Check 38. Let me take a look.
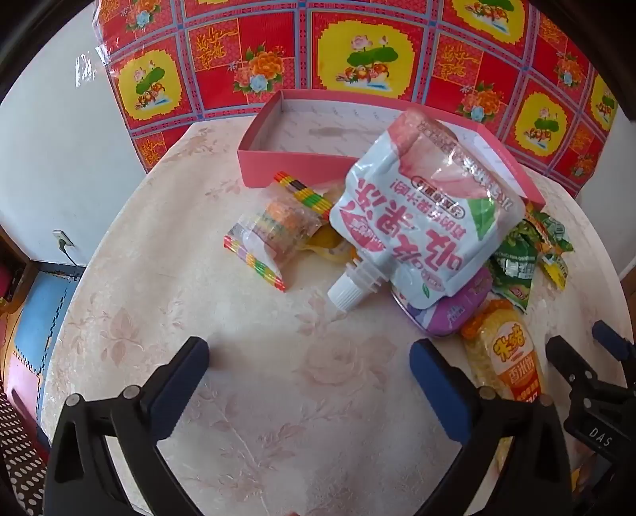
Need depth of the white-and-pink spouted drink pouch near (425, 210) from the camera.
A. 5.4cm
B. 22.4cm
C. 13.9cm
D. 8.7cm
D

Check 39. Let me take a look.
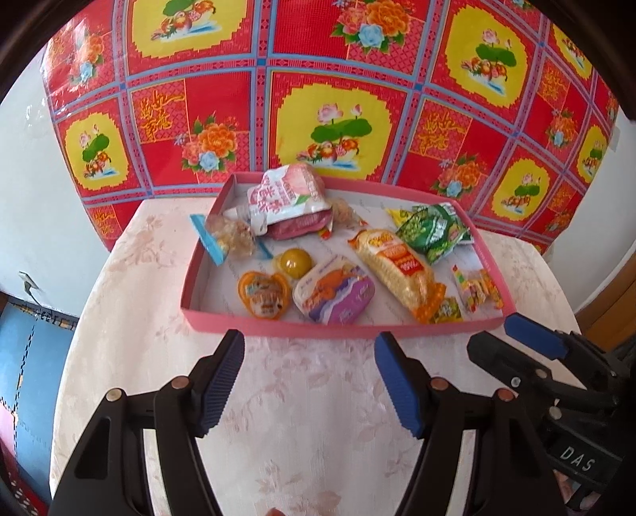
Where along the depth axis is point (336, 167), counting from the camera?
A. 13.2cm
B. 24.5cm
B

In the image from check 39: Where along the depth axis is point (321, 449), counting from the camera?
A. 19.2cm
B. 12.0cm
B

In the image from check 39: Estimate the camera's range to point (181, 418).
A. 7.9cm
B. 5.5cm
B

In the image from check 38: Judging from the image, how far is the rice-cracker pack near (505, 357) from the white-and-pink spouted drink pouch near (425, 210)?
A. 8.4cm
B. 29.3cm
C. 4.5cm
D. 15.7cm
A

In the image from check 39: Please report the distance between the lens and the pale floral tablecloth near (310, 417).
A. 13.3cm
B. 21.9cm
A

